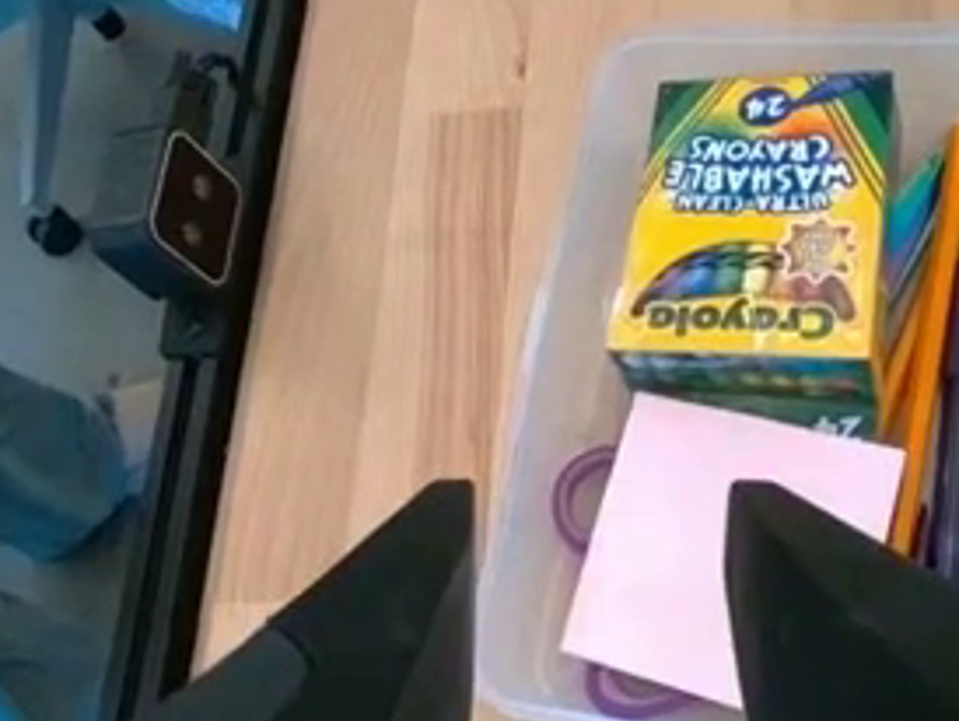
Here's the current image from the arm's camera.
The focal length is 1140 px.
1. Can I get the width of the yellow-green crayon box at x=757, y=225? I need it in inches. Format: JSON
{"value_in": 2.8}
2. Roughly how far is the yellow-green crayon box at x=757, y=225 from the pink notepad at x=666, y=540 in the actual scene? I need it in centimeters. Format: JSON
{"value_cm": 9.2}
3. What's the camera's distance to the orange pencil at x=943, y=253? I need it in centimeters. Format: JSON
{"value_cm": 32.2}
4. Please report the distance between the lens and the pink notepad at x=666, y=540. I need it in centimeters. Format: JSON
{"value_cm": 31.2}
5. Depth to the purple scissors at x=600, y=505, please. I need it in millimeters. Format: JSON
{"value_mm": 321}
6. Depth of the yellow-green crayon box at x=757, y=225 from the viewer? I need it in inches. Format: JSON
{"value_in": 12.5}
